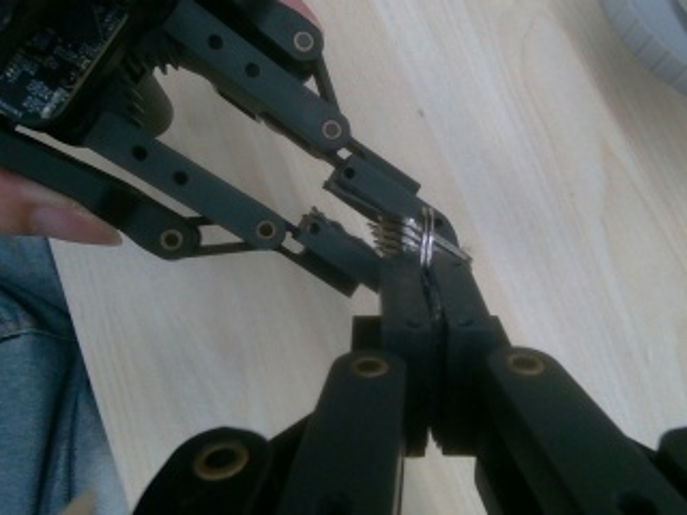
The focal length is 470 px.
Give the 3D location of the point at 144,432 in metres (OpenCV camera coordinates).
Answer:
(-0.090, 0.080, 0.219)

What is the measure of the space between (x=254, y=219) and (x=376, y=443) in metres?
0.08

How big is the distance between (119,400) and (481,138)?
208 mm

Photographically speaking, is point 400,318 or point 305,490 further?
point 400,318

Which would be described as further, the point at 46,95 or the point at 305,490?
the point at 46,95

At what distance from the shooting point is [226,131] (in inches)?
9.08

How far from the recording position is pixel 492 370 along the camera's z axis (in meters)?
0.07

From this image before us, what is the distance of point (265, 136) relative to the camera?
0.23m

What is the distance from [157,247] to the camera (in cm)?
12.1

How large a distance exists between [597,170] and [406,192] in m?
0.14

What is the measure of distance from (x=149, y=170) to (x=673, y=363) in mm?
216

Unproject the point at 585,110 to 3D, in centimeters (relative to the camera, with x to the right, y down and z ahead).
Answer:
(11.3, -6.9, 20.9)

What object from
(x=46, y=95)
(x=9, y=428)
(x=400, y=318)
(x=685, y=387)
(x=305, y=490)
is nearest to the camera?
(x=305, y=490)

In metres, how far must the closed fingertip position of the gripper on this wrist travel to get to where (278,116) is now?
0.06

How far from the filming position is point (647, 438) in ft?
0.62

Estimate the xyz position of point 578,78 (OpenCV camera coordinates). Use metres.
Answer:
(0.111, -0.084, 0.211)

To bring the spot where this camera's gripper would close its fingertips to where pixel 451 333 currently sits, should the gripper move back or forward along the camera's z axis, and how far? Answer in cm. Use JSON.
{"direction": "back", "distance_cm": 3.5}

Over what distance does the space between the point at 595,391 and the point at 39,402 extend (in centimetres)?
30.6

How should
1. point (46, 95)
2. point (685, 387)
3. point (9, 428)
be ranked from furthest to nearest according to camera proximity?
point (9, 428), point (685, 387), point (46, 95)

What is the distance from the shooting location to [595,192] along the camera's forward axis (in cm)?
20.4

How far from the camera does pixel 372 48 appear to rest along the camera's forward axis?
0.23m

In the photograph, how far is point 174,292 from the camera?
0.23m

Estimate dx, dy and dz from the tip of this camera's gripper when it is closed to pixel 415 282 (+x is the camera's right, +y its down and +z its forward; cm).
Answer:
(-0.2, -0.1, -1.8)

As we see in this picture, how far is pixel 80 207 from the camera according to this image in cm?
11.9

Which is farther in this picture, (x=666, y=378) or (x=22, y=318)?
(x=22, y=318)

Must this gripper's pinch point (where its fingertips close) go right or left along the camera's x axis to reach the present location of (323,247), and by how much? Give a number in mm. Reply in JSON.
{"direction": "left", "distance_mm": 22}

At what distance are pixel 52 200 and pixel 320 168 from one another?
124mm
